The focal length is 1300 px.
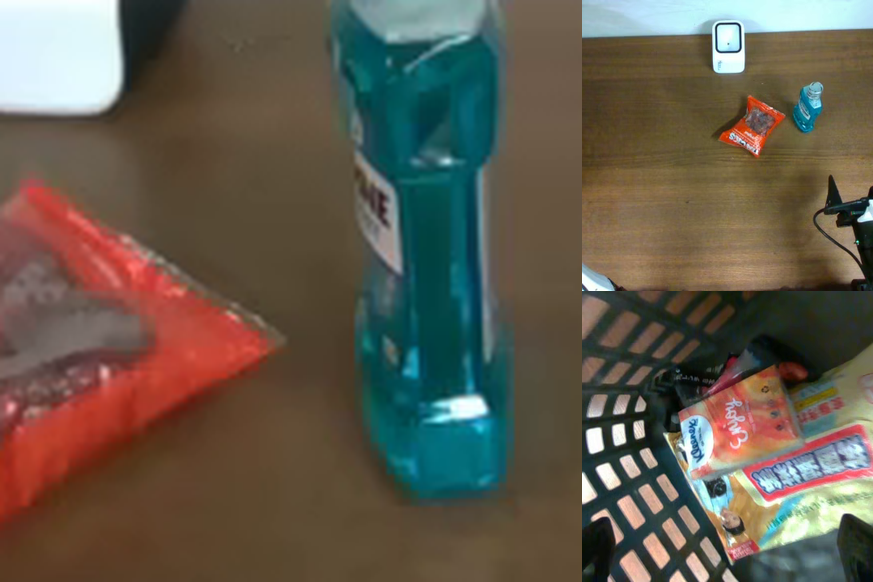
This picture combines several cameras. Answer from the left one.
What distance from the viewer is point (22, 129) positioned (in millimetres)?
549

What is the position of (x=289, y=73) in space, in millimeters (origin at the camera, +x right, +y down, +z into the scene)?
(0, -94, 566)

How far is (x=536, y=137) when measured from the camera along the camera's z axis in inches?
19.59

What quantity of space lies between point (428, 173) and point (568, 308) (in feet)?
0.45

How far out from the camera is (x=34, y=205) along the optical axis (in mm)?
431

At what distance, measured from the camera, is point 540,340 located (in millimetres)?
395

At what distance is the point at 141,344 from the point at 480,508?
105 millimetres

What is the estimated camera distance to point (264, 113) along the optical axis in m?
0.54

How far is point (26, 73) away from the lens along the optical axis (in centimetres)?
54.1

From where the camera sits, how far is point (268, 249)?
1.494 feet

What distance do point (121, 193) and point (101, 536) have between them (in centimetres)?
17.3

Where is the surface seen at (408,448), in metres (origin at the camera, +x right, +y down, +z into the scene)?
(0.031, 0.040, 0.338)

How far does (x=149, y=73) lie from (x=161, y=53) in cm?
1.9

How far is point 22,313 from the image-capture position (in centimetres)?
38.8

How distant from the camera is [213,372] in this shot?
0.38m

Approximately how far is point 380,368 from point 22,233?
5.32 inches

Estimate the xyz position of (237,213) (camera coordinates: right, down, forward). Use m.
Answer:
(-0.017, -0.029, 0.478)
